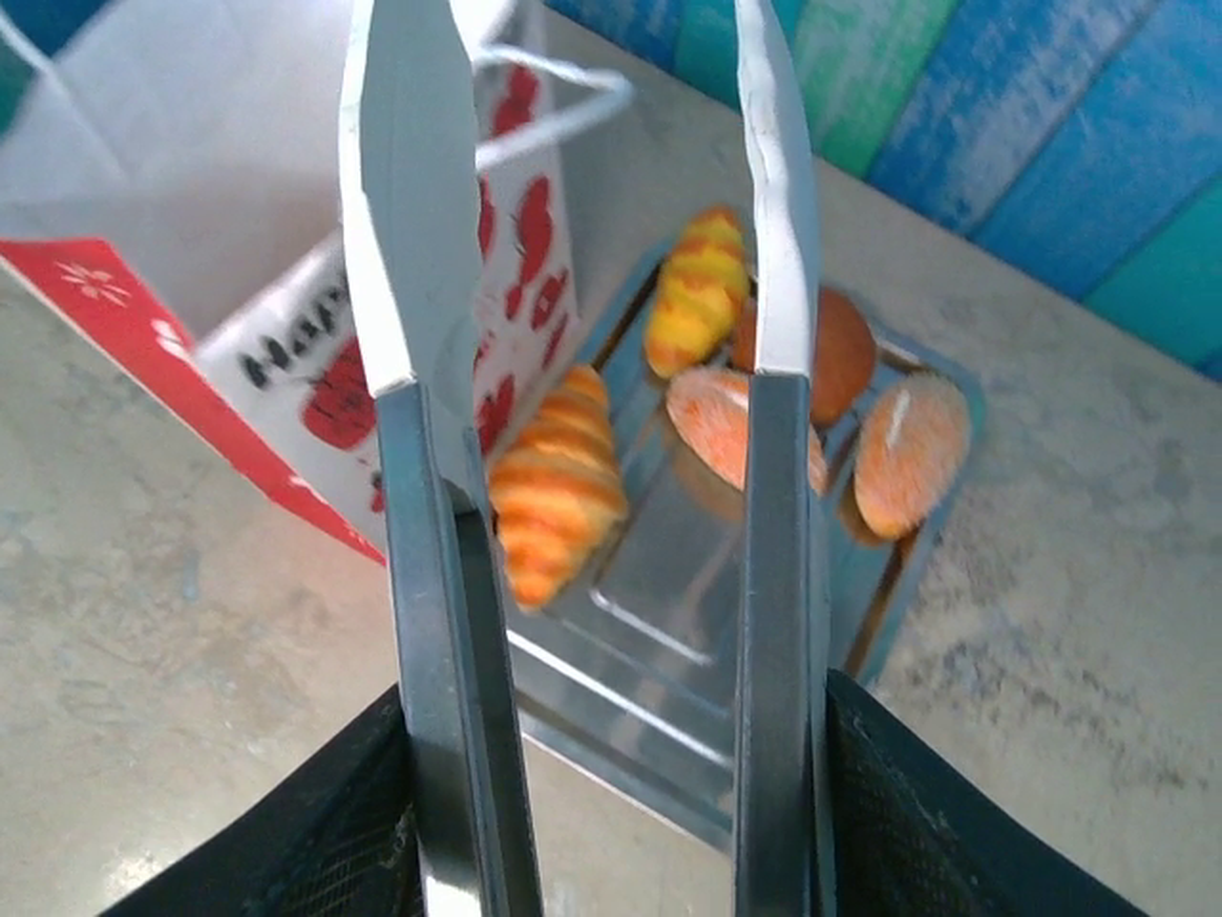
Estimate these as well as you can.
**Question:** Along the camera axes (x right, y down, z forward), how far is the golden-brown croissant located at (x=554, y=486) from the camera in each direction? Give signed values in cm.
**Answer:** (-3.2, 1.8, 42.6)

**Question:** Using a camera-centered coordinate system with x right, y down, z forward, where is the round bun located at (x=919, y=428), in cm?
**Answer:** (18.6, -1.5, 45.2)

